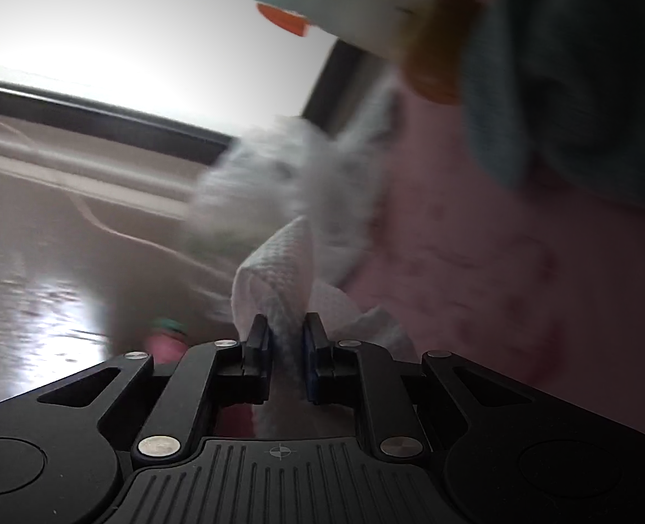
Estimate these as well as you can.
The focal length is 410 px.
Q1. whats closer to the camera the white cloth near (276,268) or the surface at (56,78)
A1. white cloth near (276,268)

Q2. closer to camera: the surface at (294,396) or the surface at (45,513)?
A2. surface at (45,513)

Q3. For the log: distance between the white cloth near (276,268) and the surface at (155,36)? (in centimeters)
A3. 51.7

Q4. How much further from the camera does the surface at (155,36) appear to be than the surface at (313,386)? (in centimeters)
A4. 37.9

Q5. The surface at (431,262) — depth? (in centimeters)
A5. 25.4

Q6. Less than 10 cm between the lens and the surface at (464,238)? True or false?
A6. false

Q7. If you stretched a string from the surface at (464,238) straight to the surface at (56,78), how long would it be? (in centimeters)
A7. 63.2

